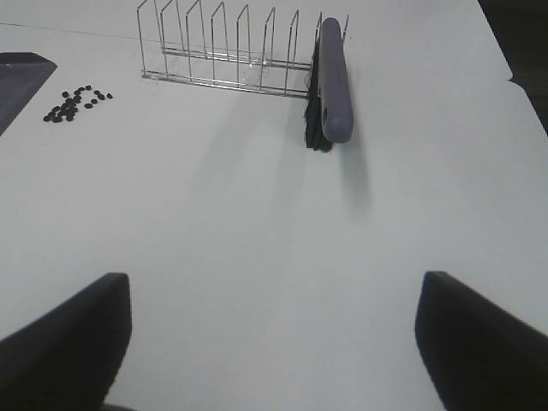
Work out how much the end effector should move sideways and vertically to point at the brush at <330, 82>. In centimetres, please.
Correction is 6.3 cm right and 2.0 cm up.
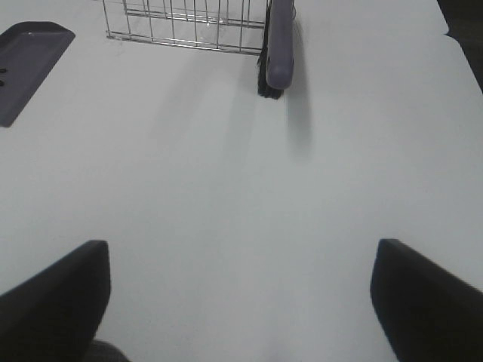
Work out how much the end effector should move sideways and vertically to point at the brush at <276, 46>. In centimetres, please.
Correction is 4.3 cm right and 5.0 cm up.
